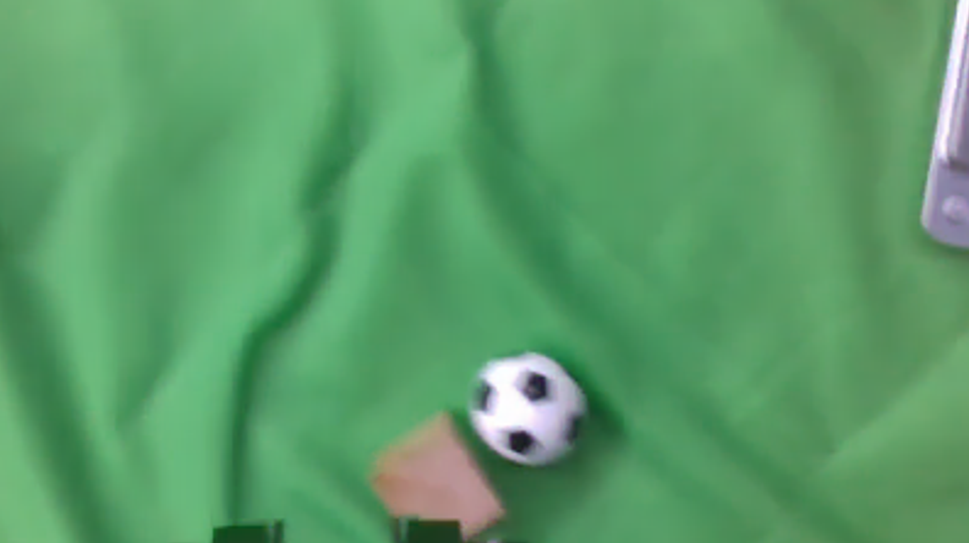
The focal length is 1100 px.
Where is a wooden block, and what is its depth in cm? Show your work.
Location: (429, 478)
Opposite edges: (392, 514), (476, 464)
Apparent size = √((476 - 392)² + (514 - 464)²) = 98 px
Physical size ≈ 3.1 cm
Depth = focal length × physical size / apparent size = 1100 × 3.1 / 98 = 34.8 cm
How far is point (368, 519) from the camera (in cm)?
37.7
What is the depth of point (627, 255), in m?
0.37
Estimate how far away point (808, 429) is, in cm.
36.4
